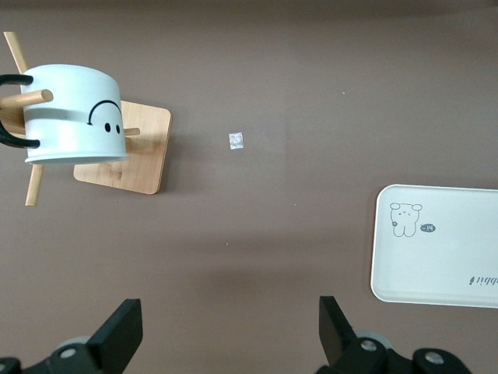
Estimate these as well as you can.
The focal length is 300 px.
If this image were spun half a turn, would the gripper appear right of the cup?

no

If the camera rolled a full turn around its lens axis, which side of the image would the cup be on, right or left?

left

